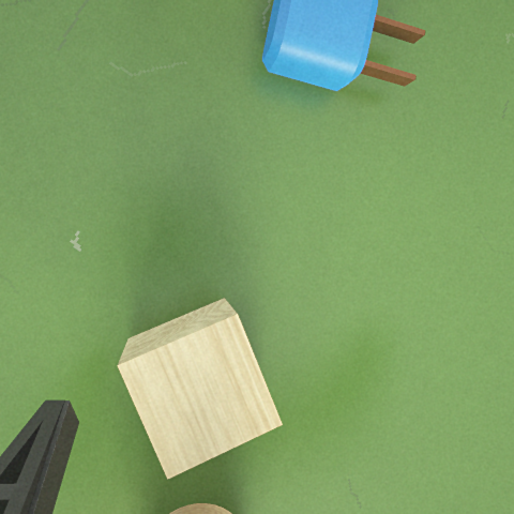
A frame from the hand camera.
the cube at <197, 387> left or right of hand ... Left.
end effector lateral offset to the plug at <331, 42> ... Right by 9mm.
lateral move to align with the surface at <398, 274> ... Right by 34mm.
TCP approach distance the plug at <331, 42> ... 69mm.
